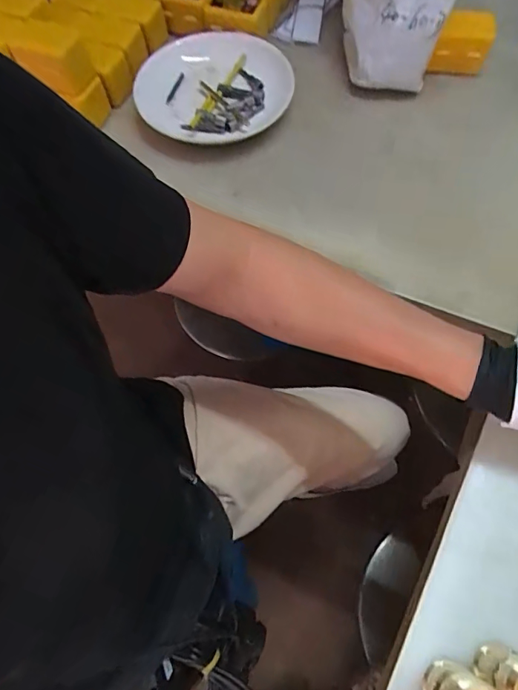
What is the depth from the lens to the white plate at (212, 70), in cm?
60.8
